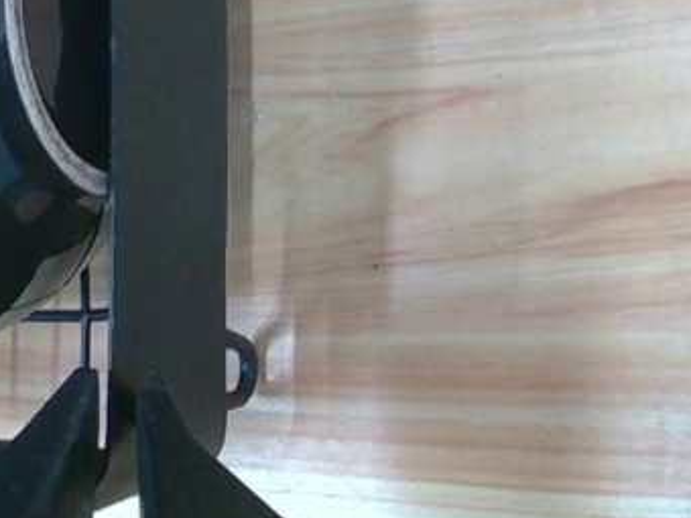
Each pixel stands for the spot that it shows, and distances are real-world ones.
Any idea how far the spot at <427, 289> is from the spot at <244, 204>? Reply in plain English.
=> 4.7 centimeters
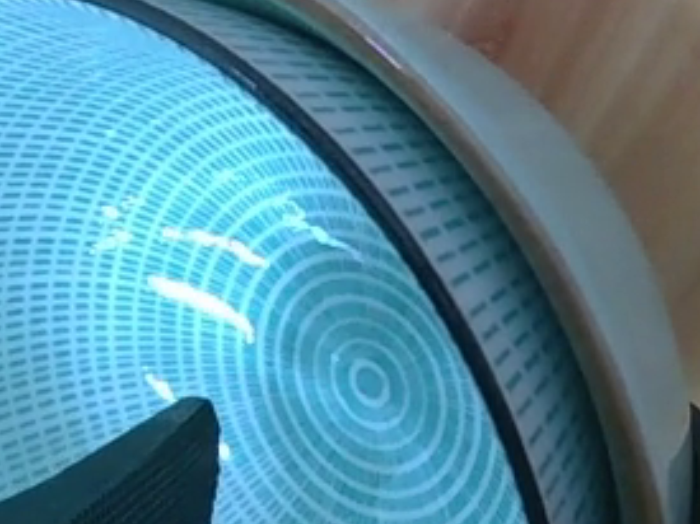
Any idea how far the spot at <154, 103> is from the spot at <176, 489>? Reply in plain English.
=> 4.6 centimeters
